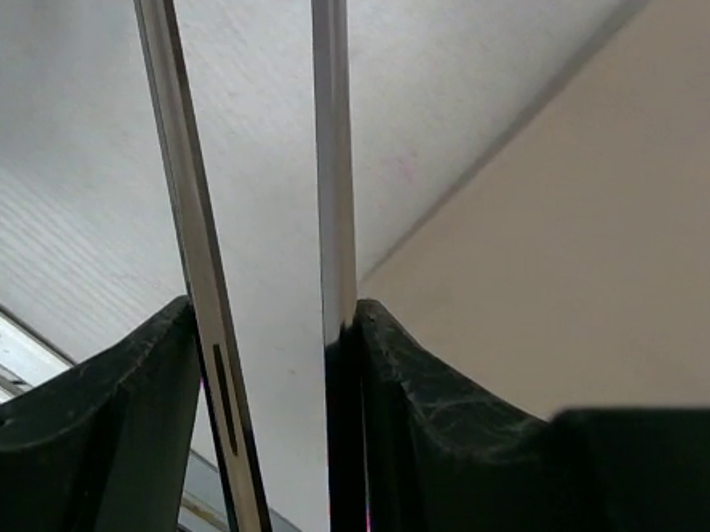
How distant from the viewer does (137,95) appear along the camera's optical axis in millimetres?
269

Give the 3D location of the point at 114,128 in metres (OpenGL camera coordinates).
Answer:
(-0.107, 0.061, -0.269)

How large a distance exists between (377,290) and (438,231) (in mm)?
47

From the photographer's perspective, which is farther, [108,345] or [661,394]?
[108,345]

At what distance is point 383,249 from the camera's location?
0.358m

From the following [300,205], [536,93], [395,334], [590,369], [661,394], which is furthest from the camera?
[536,93]

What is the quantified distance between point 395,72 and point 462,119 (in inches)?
2.04

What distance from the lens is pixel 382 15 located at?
0.309 meters

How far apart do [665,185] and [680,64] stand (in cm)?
7.2

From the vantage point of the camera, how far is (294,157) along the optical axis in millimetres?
314

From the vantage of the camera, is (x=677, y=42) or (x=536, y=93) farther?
(x=536, y=93)

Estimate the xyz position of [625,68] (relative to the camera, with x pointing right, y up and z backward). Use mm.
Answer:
(141, 104, -336)

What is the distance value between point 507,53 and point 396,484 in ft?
0.999

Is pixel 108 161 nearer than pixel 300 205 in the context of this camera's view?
Yes

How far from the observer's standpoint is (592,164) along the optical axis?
31.9 centimetres

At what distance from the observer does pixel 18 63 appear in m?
0.243

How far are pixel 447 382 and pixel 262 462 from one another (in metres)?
0.310

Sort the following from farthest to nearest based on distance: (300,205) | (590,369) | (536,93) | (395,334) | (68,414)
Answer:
(536,93) → (300,205) → (590,369) → (395,334) → (68,414)

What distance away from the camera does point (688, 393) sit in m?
0.238

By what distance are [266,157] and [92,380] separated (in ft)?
0.745

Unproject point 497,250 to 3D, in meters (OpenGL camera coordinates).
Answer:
(0.071, 0.008, -0.322)

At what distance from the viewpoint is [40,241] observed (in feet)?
0.891

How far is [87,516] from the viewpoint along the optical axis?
0.253 ft
